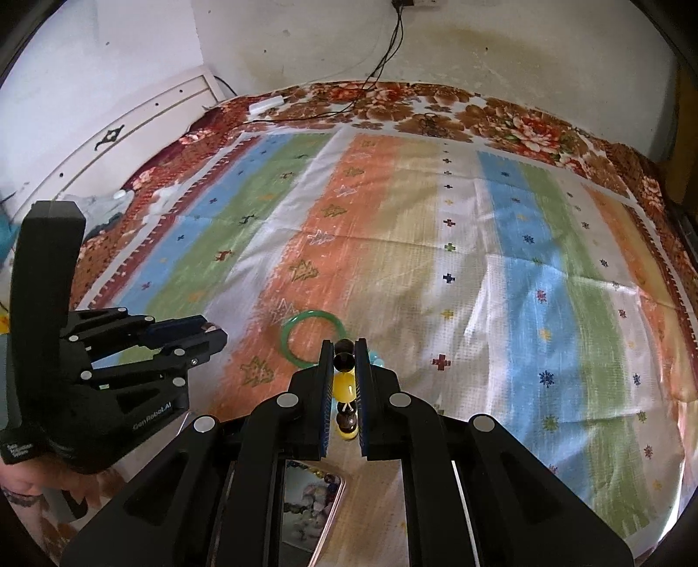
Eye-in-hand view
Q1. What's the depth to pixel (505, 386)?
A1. Pixel (505, 386) sits about 239 millimeters away.

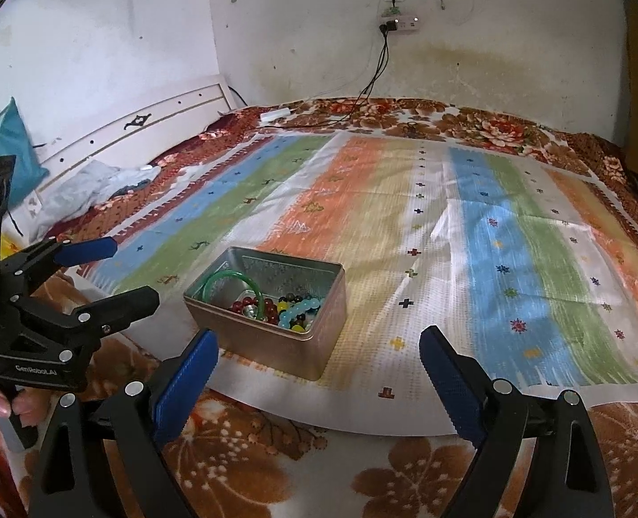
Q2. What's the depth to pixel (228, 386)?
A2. Pixel (228, 386) sits about 239 millimeters away.

